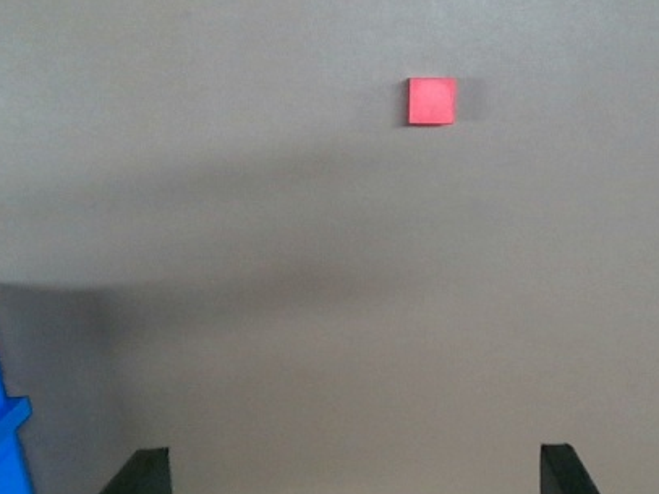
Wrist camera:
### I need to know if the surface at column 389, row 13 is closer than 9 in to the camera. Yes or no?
no

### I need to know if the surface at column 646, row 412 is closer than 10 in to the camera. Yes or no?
no

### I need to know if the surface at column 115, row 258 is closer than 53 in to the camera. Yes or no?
yes

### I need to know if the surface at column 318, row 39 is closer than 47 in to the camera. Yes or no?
yes

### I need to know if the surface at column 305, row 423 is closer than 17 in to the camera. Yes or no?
no

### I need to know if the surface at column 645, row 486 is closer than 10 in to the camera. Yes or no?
no

